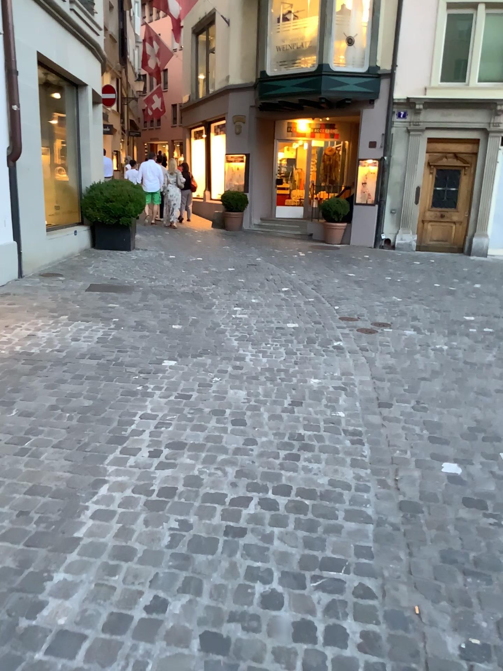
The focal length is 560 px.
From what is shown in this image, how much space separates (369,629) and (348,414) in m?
1.64

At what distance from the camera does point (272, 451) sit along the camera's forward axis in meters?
2.73

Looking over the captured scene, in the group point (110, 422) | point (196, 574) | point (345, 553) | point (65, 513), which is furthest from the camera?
point (110, 422)

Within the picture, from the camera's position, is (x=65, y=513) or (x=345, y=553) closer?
(x=345, y=553)

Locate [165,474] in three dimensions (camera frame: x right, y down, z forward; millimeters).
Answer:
(-379, 649, 2465)

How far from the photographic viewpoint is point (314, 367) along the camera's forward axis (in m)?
4.05

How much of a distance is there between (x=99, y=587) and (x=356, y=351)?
122 inches

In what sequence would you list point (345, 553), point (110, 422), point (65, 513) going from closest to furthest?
1. point (345, 553)
2. point (65, 513)
3. point (110, 422)

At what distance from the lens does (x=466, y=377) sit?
3.93 metres

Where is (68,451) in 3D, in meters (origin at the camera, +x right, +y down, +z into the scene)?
(-0.86, 0.58, 2.62)

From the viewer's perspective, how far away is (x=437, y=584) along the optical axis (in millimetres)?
1859

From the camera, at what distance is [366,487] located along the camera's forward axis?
244cm

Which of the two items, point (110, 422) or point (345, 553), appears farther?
point (110, 422)

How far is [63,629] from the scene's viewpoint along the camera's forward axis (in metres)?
1.60

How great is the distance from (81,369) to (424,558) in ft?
8.23

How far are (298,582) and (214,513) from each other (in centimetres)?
47

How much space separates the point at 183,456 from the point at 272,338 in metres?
2.21

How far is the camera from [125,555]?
1.92 meters

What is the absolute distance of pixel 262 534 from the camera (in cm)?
208

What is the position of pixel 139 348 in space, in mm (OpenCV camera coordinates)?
(-851, 156, 4234)

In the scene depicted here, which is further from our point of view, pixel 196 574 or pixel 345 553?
pixel 345 553

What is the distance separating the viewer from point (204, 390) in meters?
3.46

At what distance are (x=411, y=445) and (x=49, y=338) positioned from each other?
9.44ft
